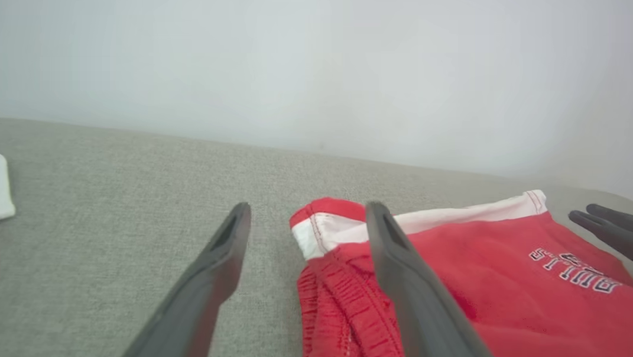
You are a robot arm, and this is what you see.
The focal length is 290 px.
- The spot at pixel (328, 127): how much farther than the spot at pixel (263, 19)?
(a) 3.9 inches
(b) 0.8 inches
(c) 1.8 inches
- (a)
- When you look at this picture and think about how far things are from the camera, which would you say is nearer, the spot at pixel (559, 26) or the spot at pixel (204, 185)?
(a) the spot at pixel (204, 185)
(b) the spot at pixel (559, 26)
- (a)
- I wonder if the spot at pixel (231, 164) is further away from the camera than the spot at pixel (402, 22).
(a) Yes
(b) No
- (b)
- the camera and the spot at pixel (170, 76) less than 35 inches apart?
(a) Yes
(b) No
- (a)
